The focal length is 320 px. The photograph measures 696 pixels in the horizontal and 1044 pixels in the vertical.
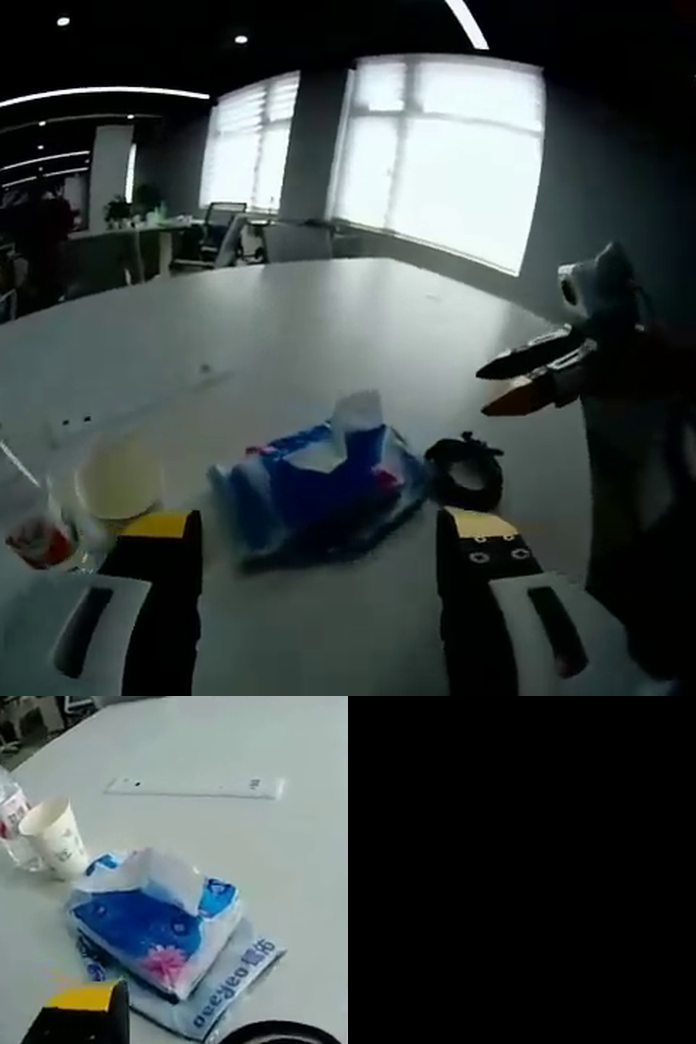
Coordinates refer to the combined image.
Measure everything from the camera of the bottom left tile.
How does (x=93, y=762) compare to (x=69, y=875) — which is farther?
(x=93, y=762)

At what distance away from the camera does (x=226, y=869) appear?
349mm

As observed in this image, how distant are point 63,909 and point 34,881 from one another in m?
0.09

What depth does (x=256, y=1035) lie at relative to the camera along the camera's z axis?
0.665 ft

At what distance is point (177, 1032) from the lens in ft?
0.76

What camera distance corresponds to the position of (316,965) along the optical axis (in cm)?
24.3

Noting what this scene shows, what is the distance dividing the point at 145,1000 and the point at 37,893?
9.01 inches

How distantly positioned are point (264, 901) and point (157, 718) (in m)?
0.70

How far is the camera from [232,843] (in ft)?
1.23

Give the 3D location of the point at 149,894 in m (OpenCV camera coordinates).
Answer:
(-0.021, 0.021, 0.268)

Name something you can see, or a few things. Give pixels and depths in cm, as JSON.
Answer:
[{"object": "flat white strip", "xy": [192, 787], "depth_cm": 49.3}, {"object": "paper cup", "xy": [55, 837], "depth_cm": 37.1}, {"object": "blue tissue pack", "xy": [159, 923], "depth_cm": 25.9}]

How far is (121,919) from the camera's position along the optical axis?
0.28m

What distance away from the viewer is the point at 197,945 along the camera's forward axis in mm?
243

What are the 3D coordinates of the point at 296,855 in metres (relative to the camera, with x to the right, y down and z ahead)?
(0.134, -0.015, 0.336)

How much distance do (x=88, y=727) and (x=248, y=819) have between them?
29.71 inches

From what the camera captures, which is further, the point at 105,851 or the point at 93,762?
the point at 93,762

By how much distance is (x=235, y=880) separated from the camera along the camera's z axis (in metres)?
0.33

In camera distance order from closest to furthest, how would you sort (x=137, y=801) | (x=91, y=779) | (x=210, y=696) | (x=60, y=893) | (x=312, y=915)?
(x=312, y=915) < (x=60, y=893) < (x=137, y=801) < (x=91, y=779) < (x=210, y=696)
